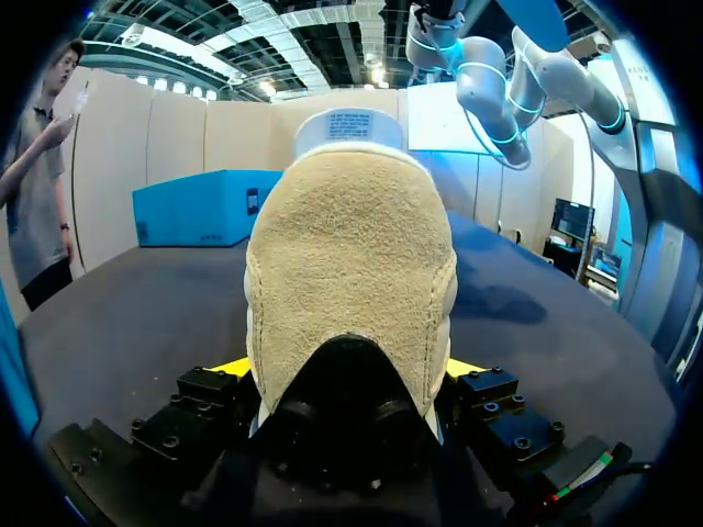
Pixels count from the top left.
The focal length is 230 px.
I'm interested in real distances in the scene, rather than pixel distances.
distance from pixel (x=333, y=184) to pixel (x=162, y=240) is roughly 20.3 in
The depth at pixel (x=500, y=356) is 5.7 in.
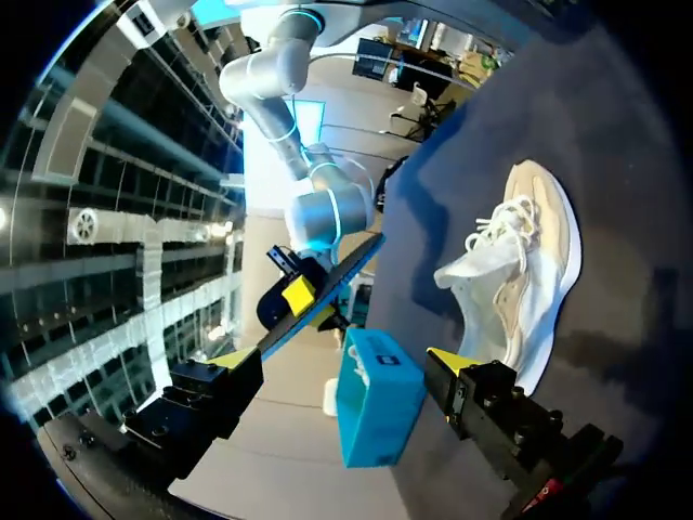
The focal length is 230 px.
distance from pixel (x=493, y=355) to pixel (x=182, y=343) is roughly 273.4 in
The depth at pixel (x=286, y=352) is 101.6 in.
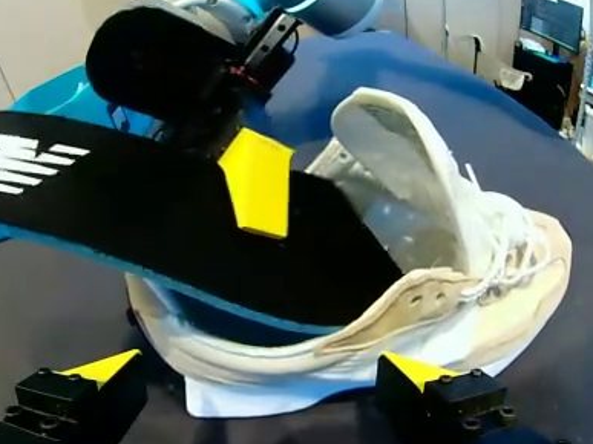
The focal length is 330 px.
distance from pixel (x=293, y=163) to pixel (x=270, y=161) is roughly 9.3 in
The depth at pixel (x=293, y=163) is 14.1 in.
